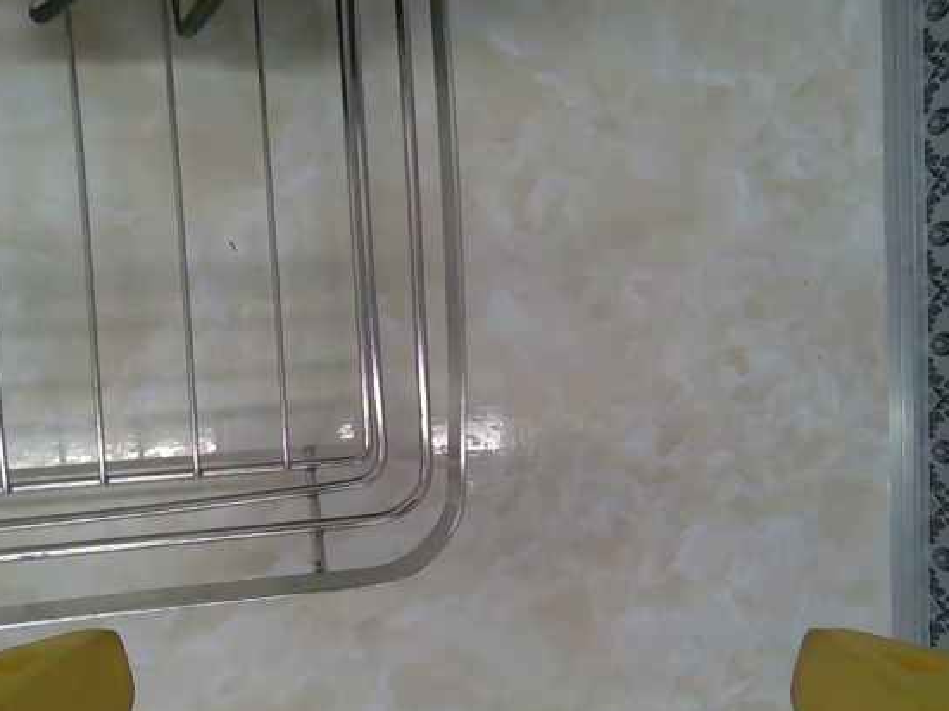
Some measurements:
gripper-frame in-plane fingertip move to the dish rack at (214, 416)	left 9cm, down 4cm
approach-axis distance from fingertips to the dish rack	16cm
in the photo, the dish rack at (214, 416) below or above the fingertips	above
